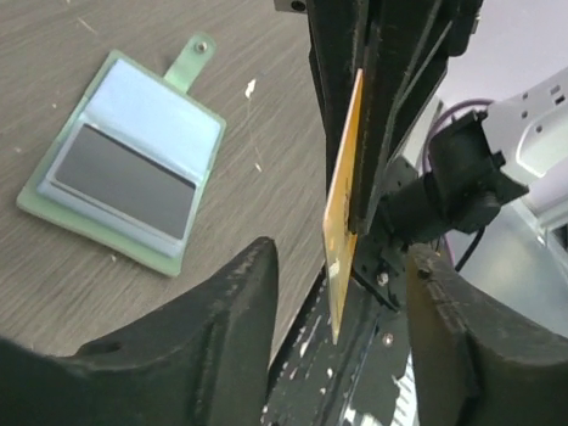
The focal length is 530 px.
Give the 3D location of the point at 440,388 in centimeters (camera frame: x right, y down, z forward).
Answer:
(2.5, 2.7, 8.1)

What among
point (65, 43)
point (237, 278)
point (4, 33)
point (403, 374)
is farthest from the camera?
point (403, 374)

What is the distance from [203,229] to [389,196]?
21.7 cm

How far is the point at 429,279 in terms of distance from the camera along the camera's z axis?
10.6cm

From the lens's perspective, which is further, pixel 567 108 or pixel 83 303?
pixel 567 108

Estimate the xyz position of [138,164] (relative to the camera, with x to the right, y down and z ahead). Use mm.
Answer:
(-97, -33, 367)

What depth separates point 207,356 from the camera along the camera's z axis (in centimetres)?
7.5

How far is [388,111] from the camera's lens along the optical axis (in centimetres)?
15.2

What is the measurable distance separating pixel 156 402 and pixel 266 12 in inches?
22.74

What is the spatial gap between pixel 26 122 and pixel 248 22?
277 mm

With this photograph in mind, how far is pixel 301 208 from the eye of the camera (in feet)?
1.54

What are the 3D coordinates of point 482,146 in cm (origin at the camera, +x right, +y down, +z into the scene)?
(17.0, -5.7, 43.2)

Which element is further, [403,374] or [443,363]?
[403,374]

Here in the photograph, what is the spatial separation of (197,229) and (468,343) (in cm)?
33.1

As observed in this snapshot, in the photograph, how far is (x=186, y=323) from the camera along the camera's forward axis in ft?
0.29

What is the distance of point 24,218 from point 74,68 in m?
0.12

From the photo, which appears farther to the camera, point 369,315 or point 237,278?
point 369,315

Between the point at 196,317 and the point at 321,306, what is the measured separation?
0.35m

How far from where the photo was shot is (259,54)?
1.754 ft

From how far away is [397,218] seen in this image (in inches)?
20.08

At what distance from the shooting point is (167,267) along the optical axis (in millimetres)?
352

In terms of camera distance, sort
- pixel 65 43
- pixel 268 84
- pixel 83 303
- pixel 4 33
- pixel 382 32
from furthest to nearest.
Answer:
1. pixel 268 84
2. pixel 65 43
3. pixel 4 33
4. pixel 83 303
5. pixel 382 32

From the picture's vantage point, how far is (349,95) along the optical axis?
0.502 ft
